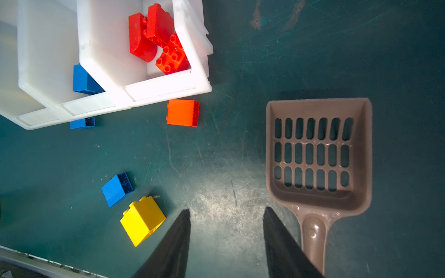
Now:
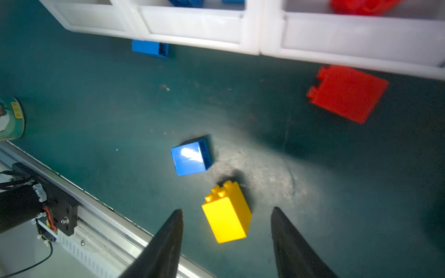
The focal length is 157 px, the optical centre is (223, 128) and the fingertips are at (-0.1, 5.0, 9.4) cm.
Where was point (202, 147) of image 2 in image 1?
[121, 178]
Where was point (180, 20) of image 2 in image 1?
[84, 104]
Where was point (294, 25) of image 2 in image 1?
[130, 90]
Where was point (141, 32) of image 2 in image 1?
[68, 116]
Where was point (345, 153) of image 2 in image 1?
[200, 147]
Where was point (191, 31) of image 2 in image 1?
[92, 107]
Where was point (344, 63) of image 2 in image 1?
[171, 97]
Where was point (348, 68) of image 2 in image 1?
[176, 99]
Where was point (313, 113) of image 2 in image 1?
[177, 130]
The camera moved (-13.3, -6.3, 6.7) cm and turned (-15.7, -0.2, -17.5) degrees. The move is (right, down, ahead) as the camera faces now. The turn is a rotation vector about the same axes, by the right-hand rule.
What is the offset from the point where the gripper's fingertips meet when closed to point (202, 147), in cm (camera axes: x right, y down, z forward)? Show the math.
In image 1: (121, 178)
Lens distortion: small
Corrected for the turn = (121, 178) rotated by (15.7, 0.2, 17.5) degrees = (120, 102)
Parallax in x = 120 - 202 = -82 px
Pixels from centre = 120 - 223 = -103 px
Depth = (focal length * move right - pixels from centre * move ahead) / parallax = (157 * (-13.3) - (-103) * 6.7) / (-82) = (-2088.1 - (-690.1)) / (-82) = -1398 / (-82) = 17.0 cm
Right of the camera: about -2.3 cm
Down from the camera: about 1.9 cm
Offset = (right, down, depth) - fingertips = (-2.3, 1.9, 17.0) - (-0.1, 5.0, 9.4) = (-2.2, -3.1, 7.6) cm
Would closing now pinch that exact spot? no
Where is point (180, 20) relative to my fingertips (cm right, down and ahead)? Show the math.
In image 1: (84, 104)
Lens distortion: small
Corrected for the turn = (84, 104) rotated by (15.7, 0.2, 17.5) degrees = (90, 10)
Parallax in x = 90 - 180 = -90 px
Pixels from centre = 90 - 223 = -133 px
Depth = (focal length * move right - pixels from centre * move ahead) / parallax = (157 * (-13.3) - (-133) * 6.7) / (-90) = (-2088.1 - (-891.1)) / (-90) = -1197 / (-90) = 13.3 cm
Right of the camera: about -3.6 cm
Down from the camera: about -8.5 cm
Offset = (right, down, depth) - fingertips = (-3.6, -8.5, 13.3) - (-0.1, 5.0, 9.4) = (-3.5, -13.5, 3.9) cm
Would closing now pinch that exact spot? no
